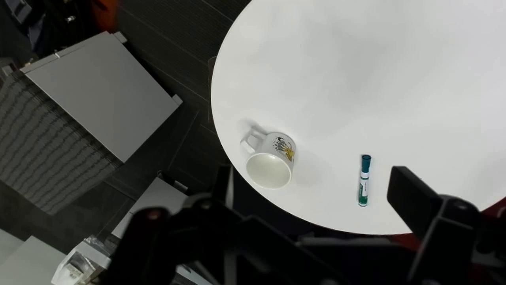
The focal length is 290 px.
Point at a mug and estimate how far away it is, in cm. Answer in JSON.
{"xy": [269, 147], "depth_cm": 55.6}
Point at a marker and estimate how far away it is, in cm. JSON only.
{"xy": [366, 157], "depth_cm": 57.6}
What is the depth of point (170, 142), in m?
1.73
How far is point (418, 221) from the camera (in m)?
0.13
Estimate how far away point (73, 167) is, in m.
1.19
